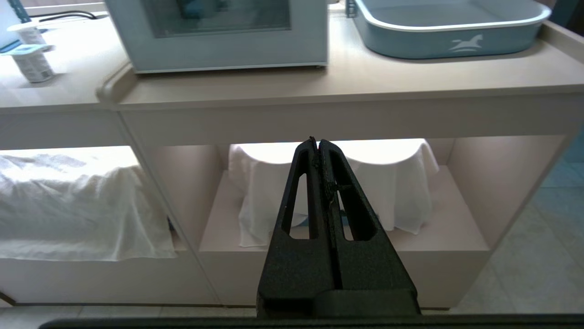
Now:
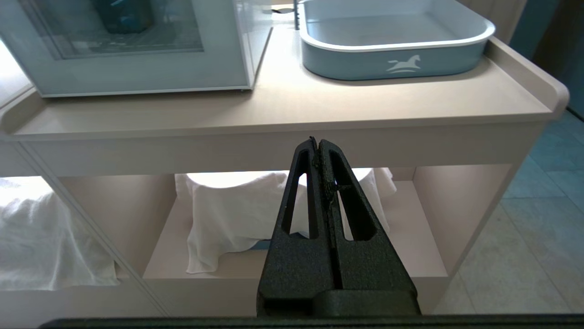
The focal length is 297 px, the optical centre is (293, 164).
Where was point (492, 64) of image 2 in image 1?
[546, 45]
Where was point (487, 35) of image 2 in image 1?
[543, 17]
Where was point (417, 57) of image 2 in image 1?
[479, 37]
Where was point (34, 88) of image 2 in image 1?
[131, 65]
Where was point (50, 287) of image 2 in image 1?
[113, 258]
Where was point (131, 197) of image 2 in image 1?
[191, 173]
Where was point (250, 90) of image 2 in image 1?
[324, 67]
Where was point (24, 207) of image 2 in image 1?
[92, 183]
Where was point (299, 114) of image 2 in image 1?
[376, 86]
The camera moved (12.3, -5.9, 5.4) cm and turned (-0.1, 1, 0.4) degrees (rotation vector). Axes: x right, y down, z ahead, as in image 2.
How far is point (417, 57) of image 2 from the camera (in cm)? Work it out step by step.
Same point in image 1: (479, 37)
Lens distortion: small
With the camera's turn undone = (479, 37) rotated by (0.1, -1, -0.4) degrees = (471, 36)
Shift in x = 471 - 417 = 54 px
Pixels from centre = 471 - 293 = 178 px
Depth = (focal length * move right - pixels from centre * move ahead) / shift = (297 * 12.3 - 178 * 5.4) / 54 = (3653.1 - 961.2) / 54 = 2691.9 / 54 = 49.9 cm
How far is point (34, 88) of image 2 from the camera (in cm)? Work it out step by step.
Same point in image 1: (131, 65)
Lens distortion: small
With the camera's turn undone = (131, 65) rotated by (0.1, -1, -0.4) degrees = (123, 65)
Shift in x = 123 - 34 = 89 px
Pixels from centre = 123 - 293 = -170 px
Depth = (focal length * move right - pixels from centre * move ahead) / shift = (297 * 12.3 - (-170) * 5.4) / 89 = (3653.1 - (-918)) / 89 = 4571.1 / 89 = 51.4 cm
